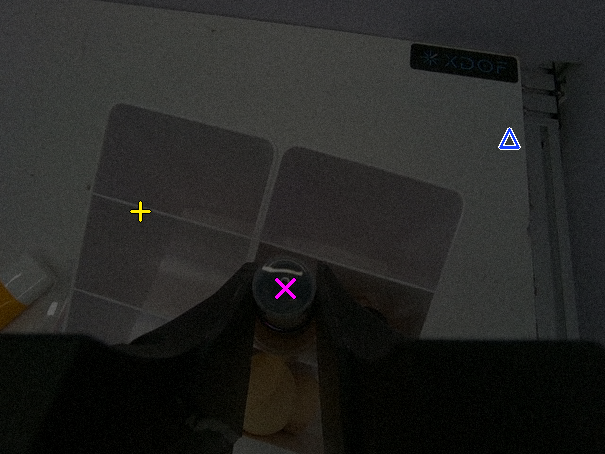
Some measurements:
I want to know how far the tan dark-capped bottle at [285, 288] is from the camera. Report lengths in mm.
120 mm
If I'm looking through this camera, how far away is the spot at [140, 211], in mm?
204 mm
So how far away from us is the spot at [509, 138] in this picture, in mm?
349 mm
